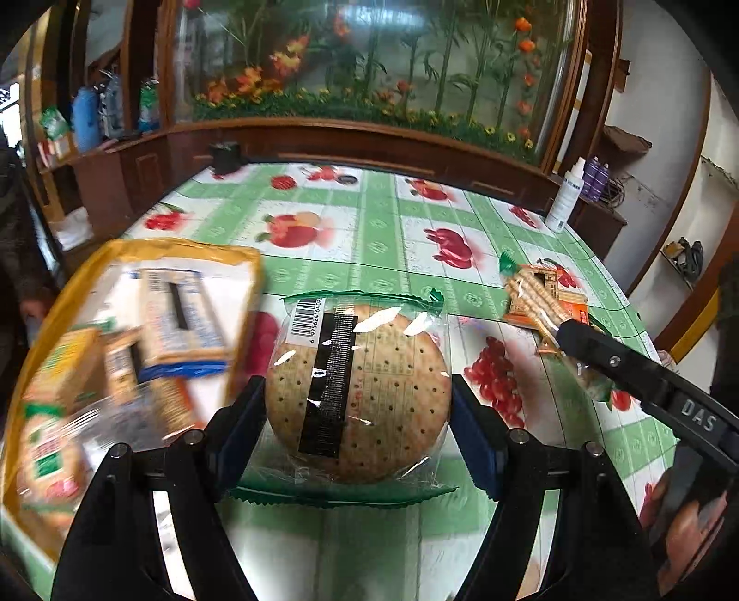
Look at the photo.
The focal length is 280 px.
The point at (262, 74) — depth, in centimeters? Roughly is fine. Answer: 82
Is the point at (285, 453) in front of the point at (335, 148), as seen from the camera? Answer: Yes
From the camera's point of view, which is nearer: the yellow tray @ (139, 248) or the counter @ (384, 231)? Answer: yellow tray
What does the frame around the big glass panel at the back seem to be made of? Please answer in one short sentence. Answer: It seems to be made of dark, reddish-brown wood.
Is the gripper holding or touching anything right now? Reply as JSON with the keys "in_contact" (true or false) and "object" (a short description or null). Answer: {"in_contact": true, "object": "round, flat biscuit-like food in a clear and green plastic packet"}
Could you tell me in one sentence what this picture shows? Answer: A black two-jawed gripper holds a packaged round biscuit-like snack over a table with a green and white fruit-patterned cover, with a yellow-rimmed tray of other packets on the left and a few more packets on the right.
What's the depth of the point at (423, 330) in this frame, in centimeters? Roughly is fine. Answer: 12
